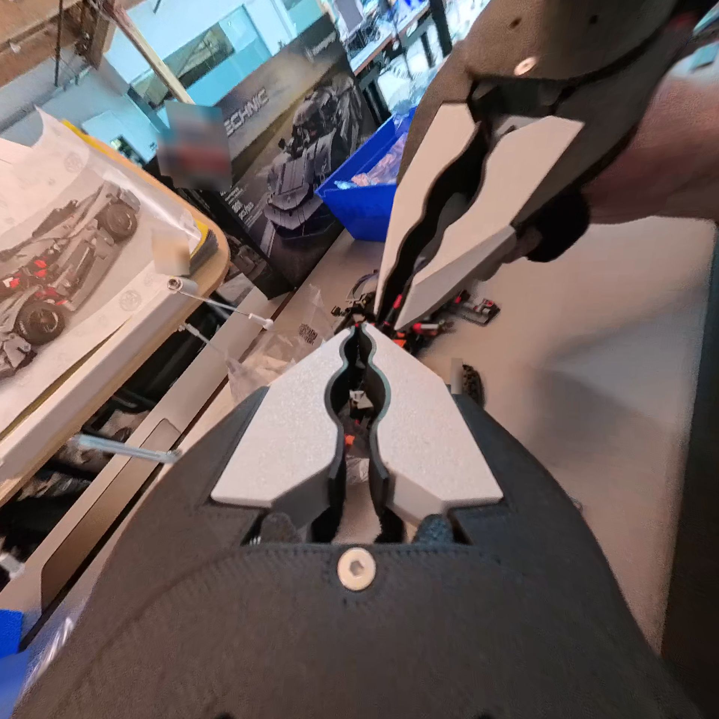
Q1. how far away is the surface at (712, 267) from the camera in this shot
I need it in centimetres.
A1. 21.3 cm

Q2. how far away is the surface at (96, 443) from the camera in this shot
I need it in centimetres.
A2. 30.3 cm

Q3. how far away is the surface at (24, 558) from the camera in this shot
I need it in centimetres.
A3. 139.5 cm

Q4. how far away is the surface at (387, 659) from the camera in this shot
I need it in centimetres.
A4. 4.0 cm

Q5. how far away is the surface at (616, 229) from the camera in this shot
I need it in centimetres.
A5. 28.2 cm

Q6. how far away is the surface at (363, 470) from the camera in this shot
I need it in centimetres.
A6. 26.6 cm

